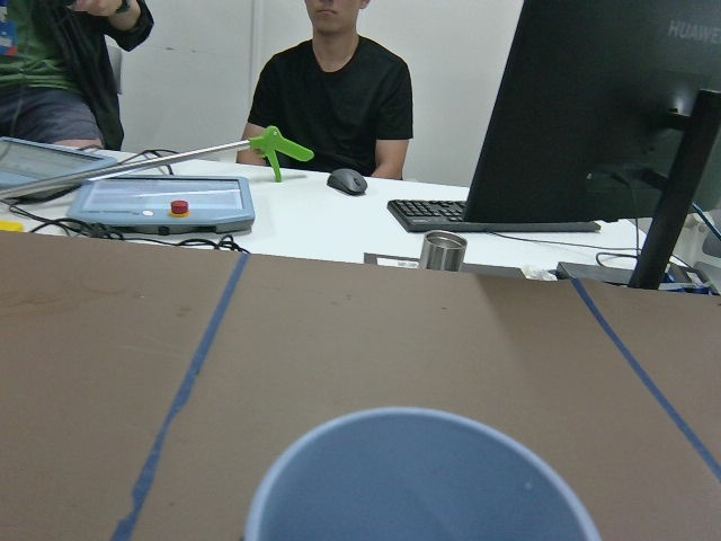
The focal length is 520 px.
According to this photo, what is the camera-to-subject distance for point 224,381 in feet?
1.34

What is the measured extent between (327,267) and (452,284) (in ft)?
0.48

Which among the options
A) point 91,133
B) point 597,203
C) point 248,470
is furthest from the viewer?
point 91,133

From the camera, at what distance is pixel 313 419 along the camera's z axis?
1.256 ft

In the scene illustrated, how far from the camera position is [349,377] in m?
0.43

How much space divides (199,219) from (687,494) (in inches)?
29.09

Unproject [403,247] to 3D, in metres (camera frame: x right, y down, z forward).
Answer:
(0.075, -0.038, 0.926)

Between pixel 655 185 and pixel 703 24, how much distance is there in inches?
8.19

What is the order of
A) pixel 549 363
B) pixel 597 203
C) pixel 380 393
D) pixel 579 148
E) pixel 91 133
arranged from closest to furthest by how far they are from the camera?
pixel 380 393 < pixel 549 363 < pixel 579 148 < pixel 597 203 < pixel 91 133

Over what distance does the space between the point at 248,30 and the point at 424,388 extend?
7.248 feet

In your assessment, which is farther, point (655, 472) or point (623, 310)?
point (623, 310)

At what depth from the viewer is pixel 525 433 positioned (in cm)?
39.5

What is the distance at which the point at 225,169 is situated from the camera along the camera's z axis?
1.19 metres

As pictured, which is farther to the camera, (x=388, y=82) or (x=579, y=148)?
(x=388, y=82)

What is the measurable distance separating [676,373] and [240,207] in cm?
70.1

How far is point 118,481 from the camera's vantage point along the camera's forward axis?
31.6 centimetres

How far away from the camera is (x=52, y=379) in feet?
1.27

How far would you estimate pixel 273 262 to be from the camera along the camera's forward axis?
0.60 meters

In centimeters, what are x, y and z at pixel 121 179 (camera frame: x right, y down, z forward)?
(-45.5, -16.8, 98.4)

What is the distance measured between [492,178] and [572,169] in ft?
0.40

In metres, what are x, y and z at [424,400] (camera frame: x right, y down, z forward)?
(0.050, 0.105, 0.417)

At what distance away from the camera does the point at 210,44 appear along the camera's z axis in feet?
7.43

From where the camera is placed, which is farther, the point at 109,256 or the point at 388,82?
the point at 388,82
